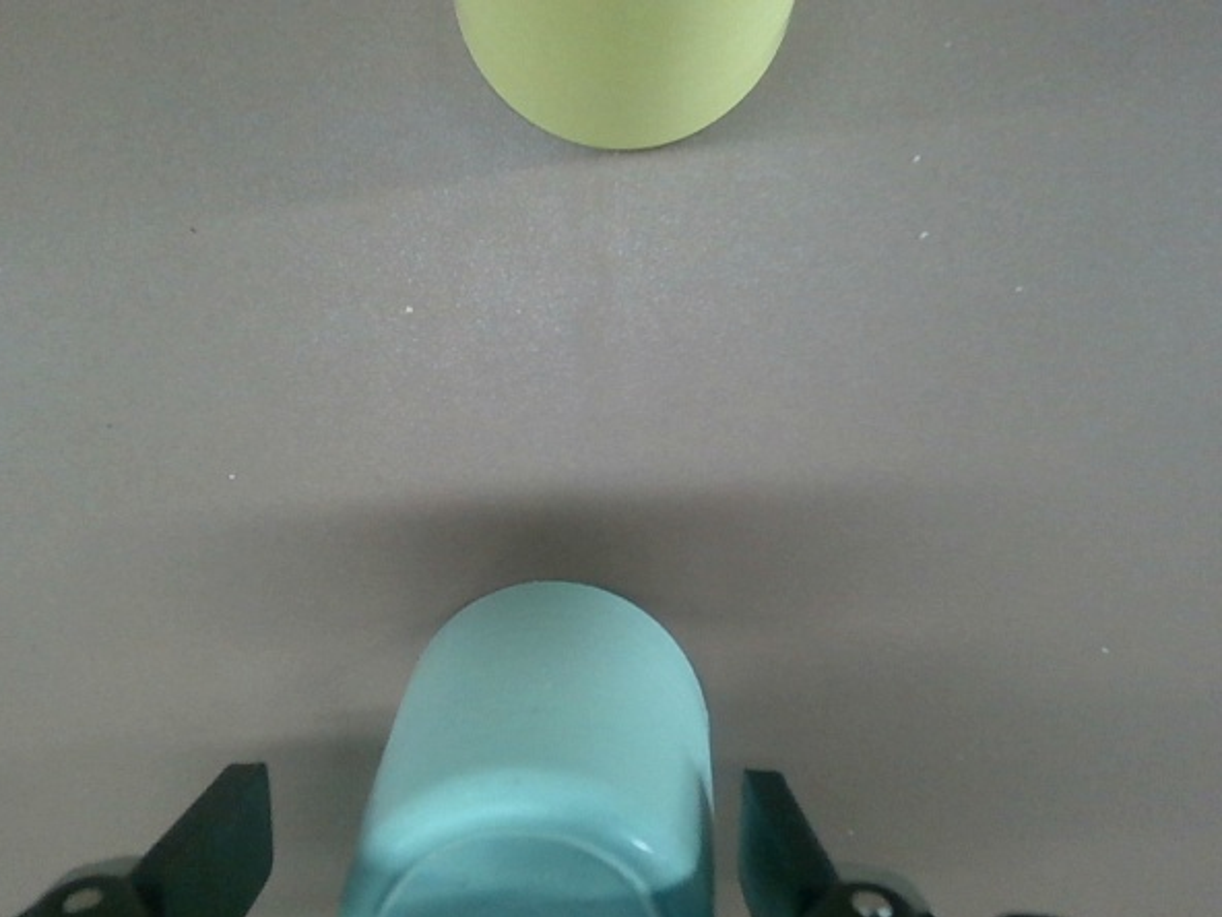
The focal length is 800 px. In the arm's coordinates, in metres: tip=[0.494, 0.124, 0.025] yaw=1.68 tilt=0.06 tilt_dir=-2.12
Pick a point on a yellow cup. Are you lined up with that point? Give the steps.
Yellow cup: pixel (609, 73)
Going straight down, the gripper lands at: (514, 789)
Gap right in the image ≈ 0.020 m
Gap up in the image ≈ 0.140 m
Image right, in the arm's axes = (cos(yaw), sin(yaw)) = (cos(1.68), sin(1.68)) = (-0.109, 0.994)
Image up, in the arm's axes = (-sin(yaw), cos(yaw)) = (-0.994, -0.109)
Move = gap right · image right + gap up · image up = 0.020 · (-0.109, 0.994) + 0.140 · (-0.994, -0.109) = (-0.141, 0.005) m
Goal = tip + move = (0.494, 0.124) + (-0.141, 0.005) = (0.353, 0.129) m
Length of the move = √((-0.141)² + 0.005²) = 0.141 m
Lined up (within 0.02 m)? 0.141 ≥ 0.02, so no
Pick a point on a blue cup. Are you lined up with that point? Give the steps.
Blue cup: pixel (535, 851)
Going straight down, the gripper lands at: (514, 789)
Gap right in the image ≈ 0.009 m
Gap up in the image ≈ 0.014 m, after correcting for the viewing angle (in raw pixels, the point is below the landing spot)
Image right, in the arm's axes = (cos(yaw), sin(yaw)) = (cos(1.68), sin(1.68)) = (-0.109, 0.994)
Image up, in the arm's axes = (-sin(yaw), cos(yaw)) = (-0.994, -0.109)
Move = gap right · image right + gap up · image up = 0.009 · (-0.109, 0.994) + 0.014 · (-0.994, -0.109) = (-0.015, 0.007) m
Goal = tip + move = (0.494, 0.124) + (-0.015, 0.007) = (0.479, 0.131) m
Length of the move = √((-0.015)² + 0.007²) = 0.017 m
Lined up (within 0.02 m)? 0.017 < 0.02, so yes
